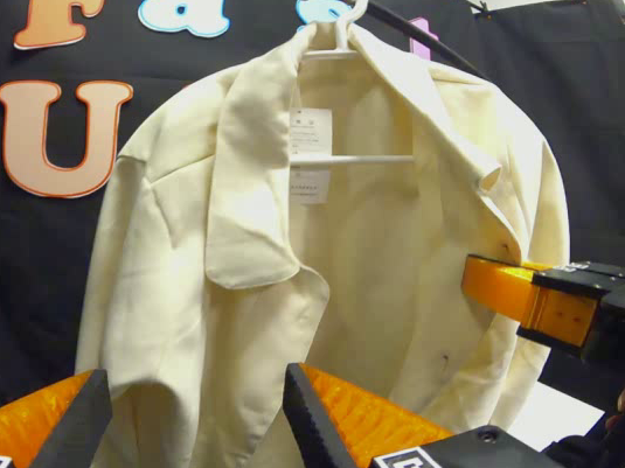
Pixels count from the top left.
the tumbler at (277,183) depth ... Can't see any tumbler
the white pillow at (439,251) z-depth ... No white pillow visible
nearer of the spot at pixel (199,364) and the spot at pixel (22,330) ... The spot at pixel (199,364)
camera depth of the cream jacket at (268,246) ... 26.3 centimetres
the spot at pixel (464,84) camera depth ... 27.2 centimetres
